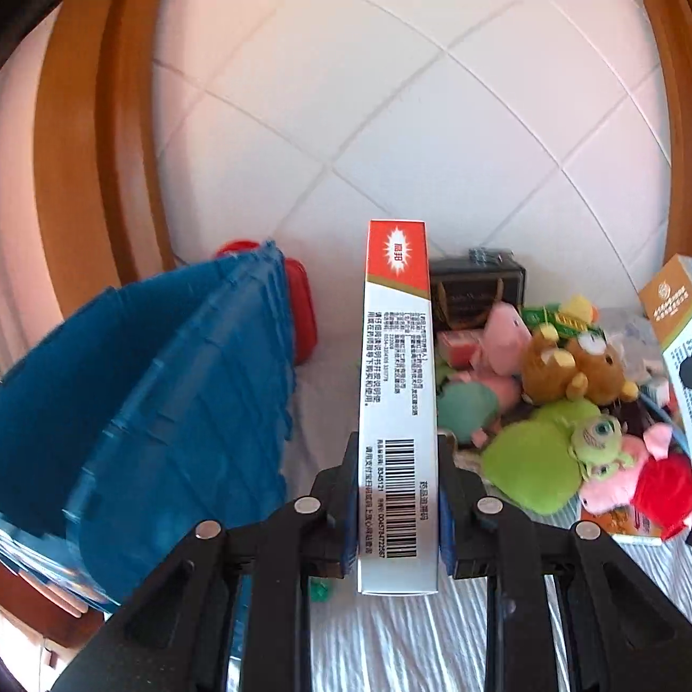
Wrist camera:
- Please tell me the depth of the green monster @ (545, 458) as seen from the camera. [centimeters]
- About 33.6 centimeters.
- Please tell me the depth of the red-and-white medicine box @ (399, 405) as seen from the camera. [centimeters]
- About 10.1 centimeters.
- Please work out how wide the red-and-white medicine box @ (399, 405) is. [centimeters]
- About 2.4 centimeters.
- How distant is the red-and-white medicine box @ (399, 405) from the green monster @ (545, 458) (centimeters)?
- About 30.7 centimeters.
